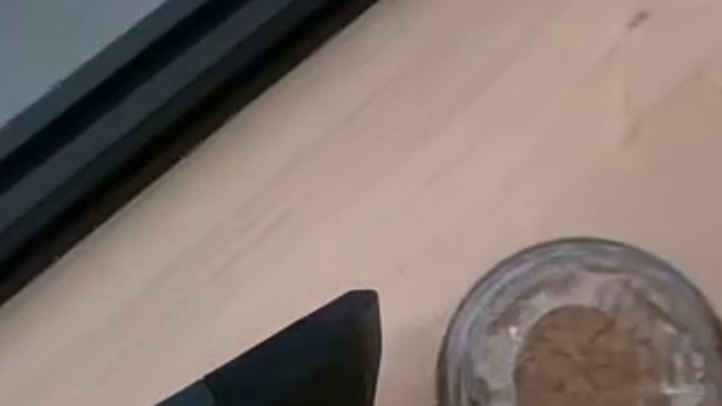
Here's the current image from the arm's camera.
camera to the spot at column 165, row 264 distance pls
16.3 cm

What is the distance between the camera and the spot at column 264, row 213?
16.1 cm

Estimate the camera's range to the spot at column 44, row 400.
16.0 cm

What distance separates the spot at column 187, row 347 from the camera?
15.6 cm

